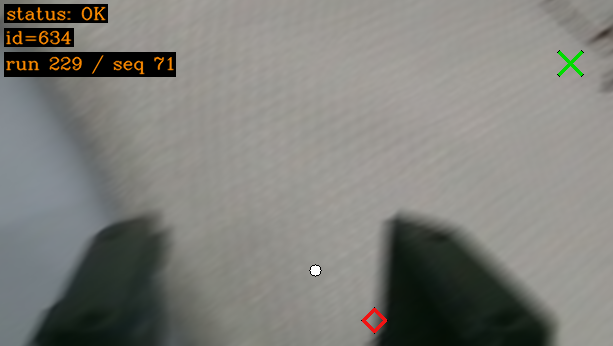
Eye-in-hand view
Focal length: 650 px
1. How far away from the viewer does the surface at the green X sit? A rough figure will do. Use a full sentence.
The z-distance from the camera to the surface at the green X is 23 cm.
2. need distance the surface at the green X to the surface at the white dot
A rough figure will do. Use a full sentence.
The surface at the green X and the surface at the white dot sit about 14 cm from each other.
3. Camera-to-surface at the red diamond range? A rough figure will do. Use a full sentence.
From the viewpoint of this photo, the surface at the red diamond is 13 cm away.
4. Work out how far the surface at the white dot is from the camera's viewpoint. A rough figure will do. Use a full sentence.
Relative to the camera, the surface at the white dot sits at a depth of 13 cm.
